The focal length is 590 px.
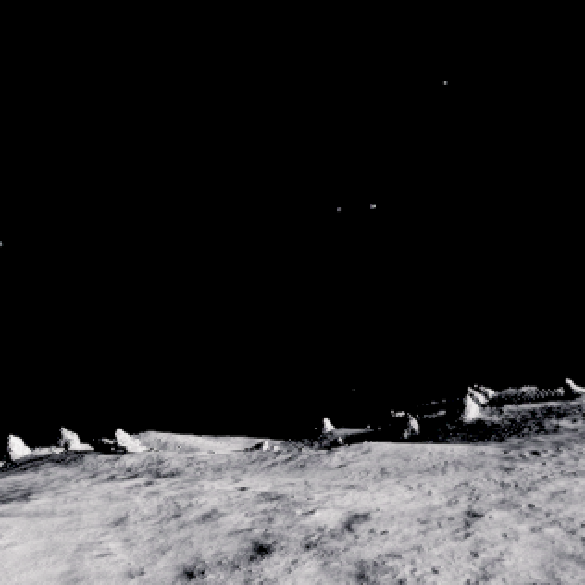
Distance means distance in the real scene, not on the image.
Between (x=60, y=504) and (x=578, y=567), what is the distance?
42.5ft

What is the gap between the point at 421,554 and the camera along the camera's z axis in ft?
38.1

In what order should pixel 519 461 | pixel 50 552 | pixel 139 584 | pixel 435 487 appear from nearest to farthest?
pixel 139 584
pixel 50 552
pixel 435 487
pixel 519 461

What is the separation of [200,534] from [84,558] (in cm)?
326

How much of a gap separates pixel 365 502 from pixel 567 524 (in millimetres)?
5759

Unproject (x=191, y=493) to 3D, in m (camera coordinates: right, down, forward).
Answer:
(-3.55, 7.24, 19.86)

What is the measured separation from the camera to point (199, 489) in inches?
848

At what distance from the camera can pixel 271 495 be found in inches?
784

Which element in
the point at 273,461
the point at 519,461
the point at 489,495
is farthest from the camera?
the point at 273,461

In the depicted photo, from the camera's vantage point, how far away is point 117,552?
11309 mm

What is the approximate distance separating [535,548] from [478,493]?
6.57 meters

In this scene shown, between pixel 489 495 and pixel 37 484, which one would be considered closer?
pixel 489 495

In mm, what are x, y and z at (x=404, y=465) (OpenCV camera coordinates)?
(4993, 8208, 27538)

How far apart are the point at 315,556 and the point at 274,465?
20401 millimetres

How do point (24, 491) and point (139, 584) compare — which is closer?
point (139, 584)

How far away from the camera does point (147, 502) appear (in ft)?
56.5

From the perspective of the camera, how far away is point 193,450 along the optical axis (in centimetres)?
7448

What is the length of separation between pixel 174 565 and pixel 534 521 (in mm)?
8366

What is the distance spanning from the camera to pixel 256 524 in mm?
14387

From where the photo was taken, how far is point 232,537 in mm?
12914

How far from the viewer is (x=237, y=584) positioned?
32.1 feet

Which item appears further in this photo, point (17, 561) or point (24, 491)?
point (24, 491)

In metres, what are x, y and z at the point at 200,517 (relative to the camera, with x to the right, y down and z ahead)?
(-2.44, 6.16, 15.02)
